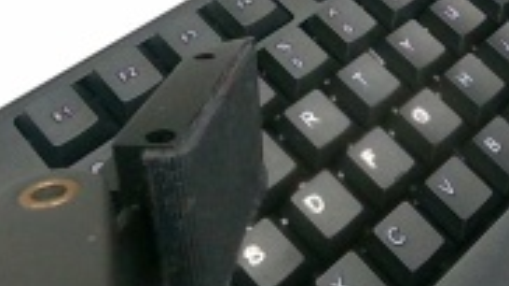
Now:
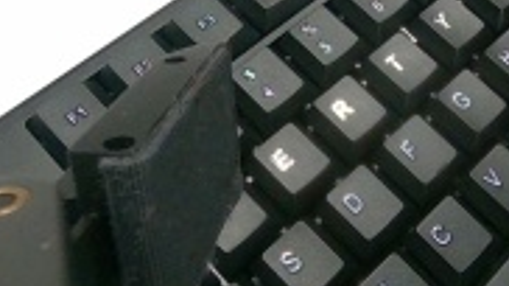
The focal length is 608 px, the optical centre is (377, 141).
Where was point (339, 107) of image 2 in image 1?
[307, 118]
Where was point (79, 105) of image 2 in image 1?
[65, 105]
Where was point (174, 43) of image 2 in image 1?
[159, 54]
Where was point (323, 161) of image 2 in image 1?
[290, 165]
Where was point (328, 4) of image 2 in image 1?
[302, 25]
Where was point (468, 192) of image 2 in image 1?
[423, 198]
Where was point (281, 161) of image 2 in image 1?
hidden
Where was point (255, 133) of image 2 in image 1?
hidden
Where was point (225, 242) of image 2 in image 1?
hidden
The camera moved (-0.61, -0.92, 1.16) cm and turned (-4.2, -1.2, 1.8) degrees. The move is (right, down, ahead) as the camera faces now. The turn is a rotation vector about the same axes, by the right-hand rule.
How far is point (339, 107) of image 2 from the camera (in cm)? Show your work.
Match in image 1: (307, 118)
Lens distortion: small
Corrected for the turn = (307, 118) rotated by (4.2, 1.2, -1.8) degrees = (318, 75)
Shift in y = 75 - 107 = -32 px
Pixels from centre = 75 - 141 = -66 px
Depth = (focal length * move down - pixels from centre * move ahead) / shift = (608 * (-0.92) - (-66) * 1.16) / (-32) = (-559.36 - (-76.56)) / (-32) = -482.8 / (-32) = 15.1 cm
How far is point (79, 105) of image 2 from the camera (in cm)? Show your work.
Match in image 1: (65, 105)
Lens distortion: small
Corrected for the turn = (65, 105) rotated by (4.2, 1.2, -1.8) degrees = (77, 70)
Shift in y = 70 - 105 = -35 px
Pixels from centre = 70 - 141 = -71 px
Depth = (focal length * move down - pixels from centre * move ahead) / shift = (608 * (-0.92) - (-71) * 1.16) / (-35) = (-559.36 - (-82.36)) / (-35) = -477 / (-35) = 13.6 cm
